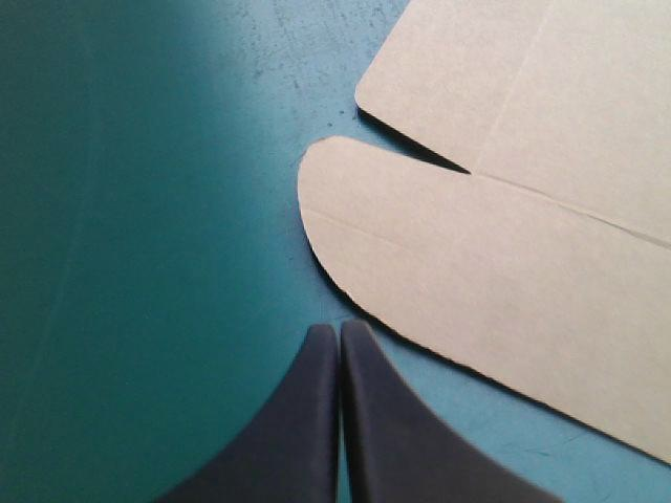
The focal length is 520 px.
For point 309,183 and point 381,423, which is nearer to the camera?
point 381,423

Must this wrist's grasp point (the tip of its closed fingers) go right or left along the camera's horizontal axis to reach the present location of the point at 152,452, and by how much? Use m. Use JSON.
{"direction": "left", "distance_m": 0.083}

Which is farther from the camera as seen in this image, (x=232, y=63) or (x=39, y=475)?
(x=232, y=63)

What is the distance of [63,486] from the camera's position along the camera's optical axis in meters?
0.237

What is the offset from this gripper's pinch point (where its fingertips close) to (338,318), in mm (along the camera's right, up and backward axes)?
(2, -16, -146)

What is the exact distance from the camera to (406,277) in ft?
0.899

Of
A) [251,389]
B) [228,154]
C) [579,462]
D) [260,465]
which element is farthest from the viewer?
[228,154]

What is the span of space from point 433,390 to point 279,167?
0.165 metres

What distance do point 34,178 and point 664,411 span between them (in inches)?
14.91

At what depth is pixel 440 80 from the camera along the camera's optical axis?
0.354 m

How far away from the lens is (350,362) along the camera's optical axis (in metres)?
0.096

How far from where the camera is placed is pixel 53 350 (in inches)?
10.85

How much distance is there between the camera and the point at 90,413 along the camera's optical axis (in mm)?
254

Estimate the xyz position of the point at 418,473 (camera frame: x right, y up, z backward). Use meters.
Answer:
(0.011, -0.030, -0.063)

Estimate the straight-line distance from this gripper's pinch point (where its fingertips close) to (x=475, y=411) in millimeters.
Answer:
140

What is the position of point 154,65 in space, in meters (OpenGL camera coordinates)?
(-0.136, 0.124, -0.403)

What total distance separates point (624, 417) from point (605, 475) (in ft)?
0.086

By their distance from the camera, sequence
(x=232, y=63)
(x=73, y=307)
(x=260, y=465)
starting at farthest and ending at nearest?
(x=232, y=63), (x=73, y=307), (x=260, y=465)

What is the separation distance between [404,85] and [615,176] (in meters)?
0.144

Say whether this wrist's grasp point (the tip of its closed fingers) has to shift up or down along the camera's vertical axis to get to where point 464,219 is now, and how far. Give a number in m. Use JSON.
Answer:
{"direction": "up", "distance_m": 0.035}

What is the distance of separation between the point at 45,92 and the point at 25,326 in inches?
7.86

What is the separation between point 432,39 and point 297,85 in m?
0.104

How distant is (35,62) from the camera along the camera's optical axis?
42.2 centimetres

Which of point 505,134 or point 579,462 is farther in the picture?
point 505,134

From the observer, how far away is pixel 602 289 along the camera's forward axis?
25.8 cm

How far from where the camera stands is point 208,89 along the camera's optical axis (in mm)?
380

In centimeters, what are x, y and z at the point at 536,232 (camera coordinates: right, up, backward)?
(11.0, -0.3, -28.0)
